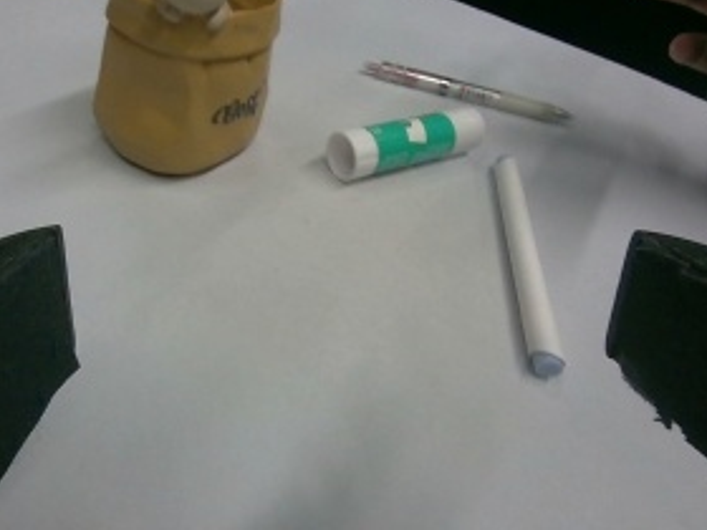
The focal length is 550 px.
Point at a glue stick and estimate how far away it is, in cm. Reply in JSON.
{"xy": [390, 145], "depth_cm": 27.9}
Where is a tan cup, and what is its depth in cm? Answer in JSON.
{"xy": [183, 92], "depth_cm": 23.0}
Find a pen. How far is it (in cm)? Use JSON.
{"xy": [390, 71], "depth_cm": 38.1}
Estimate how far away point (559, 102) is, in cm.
41.3
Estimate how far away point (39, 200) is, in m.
0.232
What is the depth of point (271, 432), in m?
0.175
